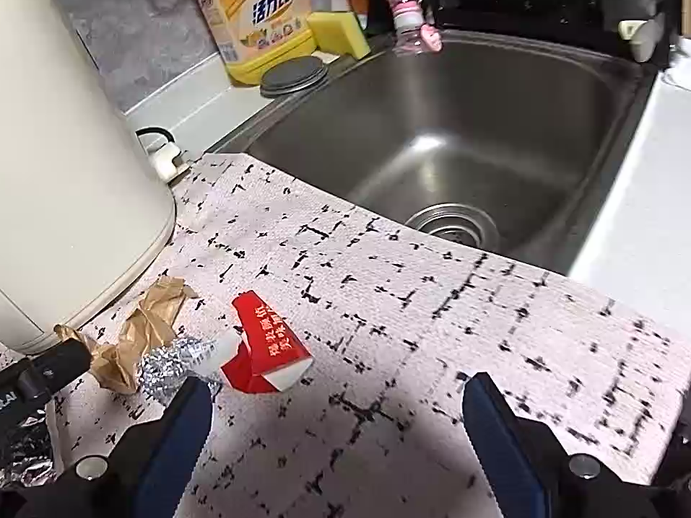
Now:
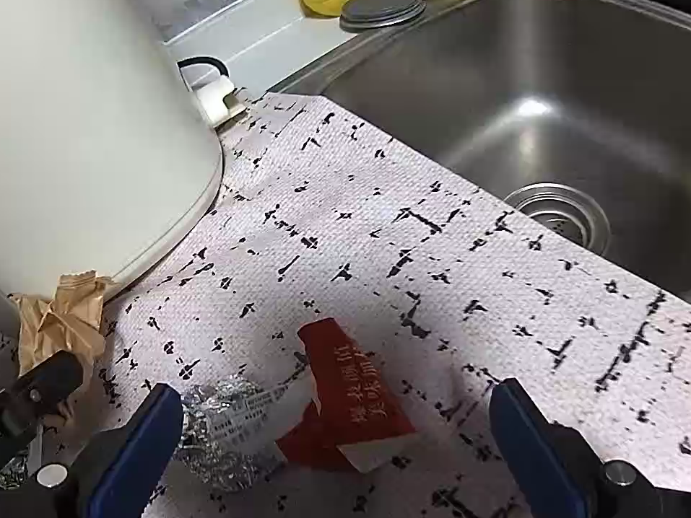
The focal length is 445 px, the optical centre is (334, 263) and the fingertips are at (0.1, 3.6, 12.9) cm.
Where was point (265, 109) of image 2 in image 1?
[203, 166]
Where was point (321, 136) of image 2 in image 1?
[245, 182]
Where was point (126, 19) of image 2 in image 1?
[102, 107]
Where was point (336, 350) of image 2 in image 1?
[257, 310]
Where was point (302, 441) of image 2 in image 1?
[238, 368]
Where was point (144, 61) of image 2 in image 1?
[116, 137]
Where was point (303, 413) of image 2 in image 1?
[237, 349]
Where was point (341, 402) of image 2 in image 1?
[262, 344]
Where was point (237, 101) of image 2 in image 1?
[183, 161]
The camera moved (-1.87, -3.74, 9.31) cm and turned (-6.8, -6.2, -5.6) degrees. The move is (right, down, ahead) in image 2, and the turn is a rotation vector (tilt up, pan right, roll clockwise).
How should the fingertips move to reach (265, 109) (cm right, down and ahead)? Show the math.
Match in image 1: (203, 166)
Lens distortion: small
With the camera's turn undone = (203, 166) rotated by (6.8, 6.2, 5.6) degrees = (263, 102)
Parallax in y = 102 - 109 = -7 px, too small to triangulate
Depth by eye ≈ 30.7 cm
Right of the camera ≈ -5.0 cm
Down from the camera ≈ -11.2 cm
From the fingertips = (right, down, depth) - fingertips = (-5.0, -11.2, 30.7) - (0.1, 3.6, 12.9) = (-5.1, -14.8, 17.8) cm
Is that point where the fingertips would close? no
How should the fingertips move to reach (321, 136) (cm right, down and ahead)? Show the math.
Match in image 1: (245, 182)
Lens distortion: too large to triangulate
Depth by eye ≈ 25.6 cm
Right of the camera ≈ -0.7 cm
Down from the camera ≈ -7.5 cm
From the fingertips = (right, down, depth) - fingertips = (-0.7, -7.5, 25.6) - (0.1, 3.6, 12.9) = (-0.8, -11.1, 12.7) cm
Is that point where the fingertips would close? no
